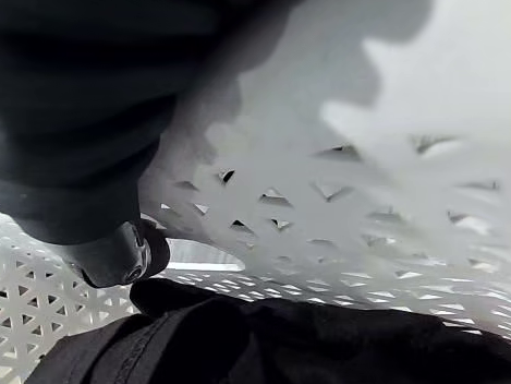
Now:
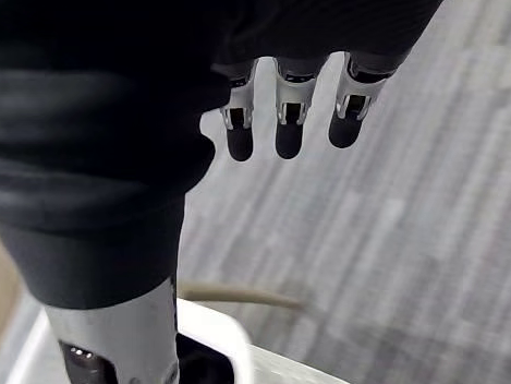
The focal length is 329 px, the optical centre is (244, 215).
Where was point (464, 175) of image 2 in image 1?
hidden
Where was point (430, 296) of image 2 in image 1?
hidden
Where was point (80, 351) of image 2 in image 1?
on the gripper
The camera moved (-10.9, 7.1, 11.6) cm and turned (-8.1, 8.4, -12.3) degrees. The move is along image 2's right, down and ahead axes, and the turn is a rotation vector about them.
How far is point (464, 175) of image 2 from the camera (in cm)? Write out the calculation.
Same point in image 1: hidden, so can't triangulate
Depth ≈ 62.8 cm
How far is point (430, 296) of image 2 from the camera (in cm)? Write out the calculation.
Same point in image 1: hidden, so can't triangulate
Depth ≈ 58.6 cm
